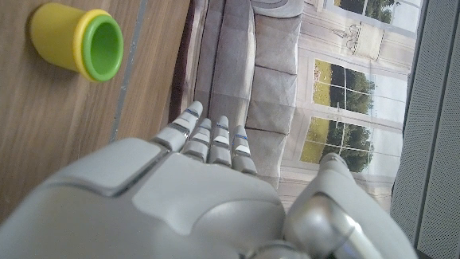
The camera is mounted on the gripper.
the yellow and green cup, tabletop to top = 44 millimetres
